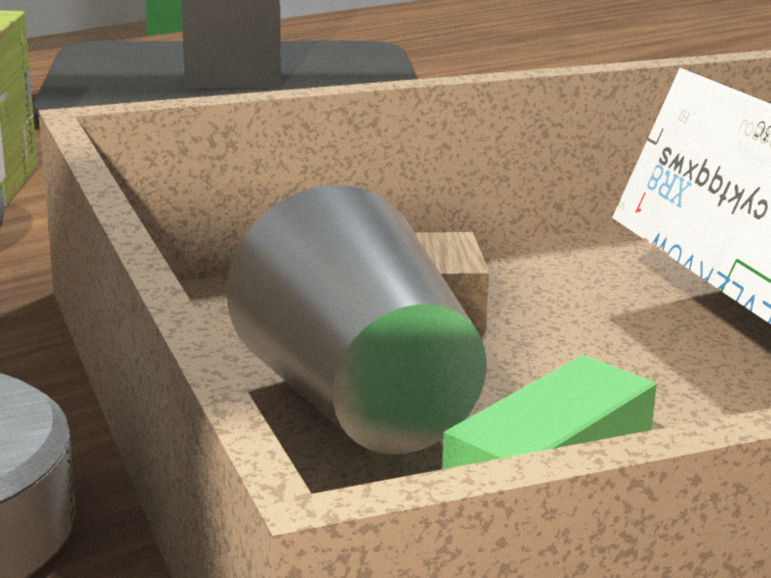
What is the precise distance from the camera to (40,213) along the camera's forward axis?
63.0 centimetres

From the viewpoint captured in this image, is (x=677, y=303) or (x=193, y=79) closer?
(x=677, y=303)

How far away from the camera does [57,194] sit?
499mm

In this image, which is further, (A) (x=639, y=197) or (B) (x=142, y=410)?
(A) (x=639, y=197)

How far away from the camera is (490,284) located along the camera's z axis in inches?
21.99

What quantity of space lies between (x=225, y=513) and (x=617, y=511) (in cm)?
8.4

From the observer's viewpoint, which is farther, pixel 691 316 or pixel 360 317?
pixel 691 316

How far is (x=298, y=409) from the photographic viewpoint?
1.506 ft

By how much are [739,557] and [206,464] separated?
123mm

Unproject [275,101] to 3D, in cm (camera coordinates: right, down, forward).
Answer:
(-4.3, -7.3, 54.0)

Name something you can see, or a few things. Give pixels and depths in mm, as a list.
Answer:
- cup (357, 318): 396 mm

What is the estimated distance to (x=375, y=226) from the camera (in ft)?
1.43

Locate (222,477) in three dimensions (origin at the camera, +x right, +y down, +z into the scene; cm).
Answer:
(-3.5, 4.1, 30.0)

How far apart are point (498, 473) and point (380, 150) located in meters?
0.29

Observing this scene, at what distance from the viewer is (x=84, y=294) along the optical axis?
46.6 centimetres

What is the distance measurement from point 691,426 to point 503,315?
0.744 feet

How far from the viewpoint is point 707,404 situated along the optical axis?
0.47m

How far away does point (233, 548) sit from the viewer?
0.30 m
